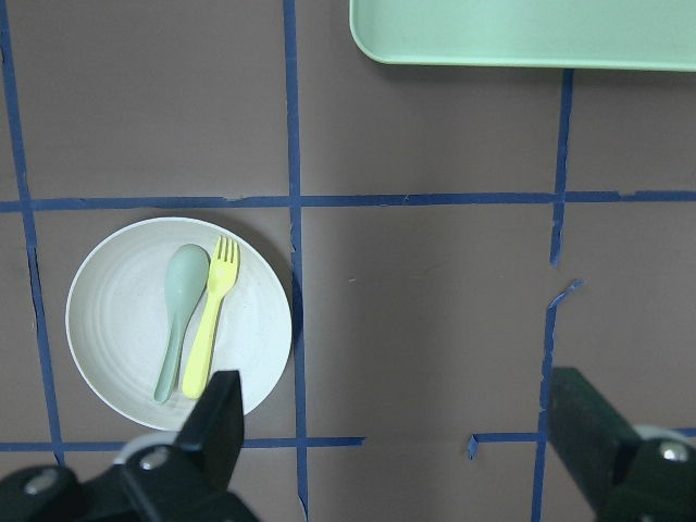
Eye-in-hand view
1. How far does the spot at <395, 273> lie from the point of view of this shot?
46.7 cm
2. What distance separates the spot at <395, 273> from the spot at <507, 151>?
14.6 cm
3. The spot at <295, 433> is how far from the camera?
49.8 cm
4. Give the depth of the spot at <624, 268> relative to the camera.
47.2 cm
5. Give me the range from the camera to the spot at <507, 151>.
44.7 cm
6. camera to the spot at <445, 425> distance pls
49.9 cm
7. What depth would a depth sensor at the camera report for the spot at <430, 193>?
45.3 cm
